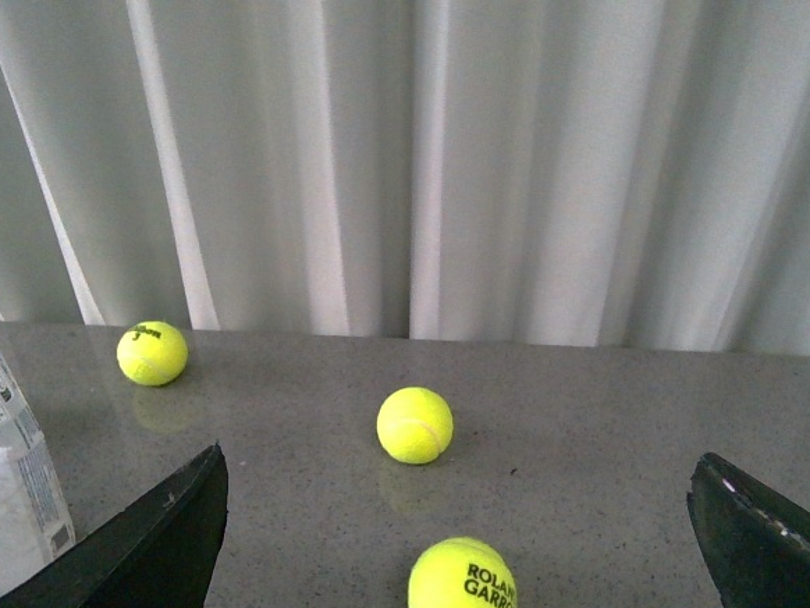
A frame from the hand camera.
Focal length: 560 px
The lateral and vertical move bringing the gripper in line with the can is 24.6 centimeters to the left and 19.7 centimeters down.
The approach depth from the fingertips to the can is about 15.7 centimeters.
